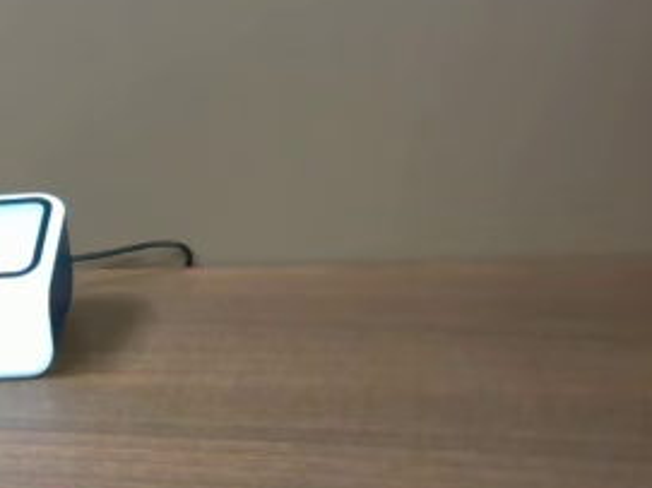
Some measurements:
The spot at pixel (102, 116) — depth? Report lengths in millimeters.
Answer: 587
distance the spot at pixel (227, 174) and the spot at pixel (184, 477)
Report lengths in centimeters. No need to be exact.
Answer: 28
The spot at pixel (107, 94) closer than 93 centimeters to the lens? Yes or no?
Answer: yes
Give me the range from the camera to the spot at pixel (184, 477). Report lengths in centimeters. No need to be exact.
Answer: 39
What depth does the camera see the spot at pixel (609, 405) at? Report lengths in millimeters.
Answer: 458
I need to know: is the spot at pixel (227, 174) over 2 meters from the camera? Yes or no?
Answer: no
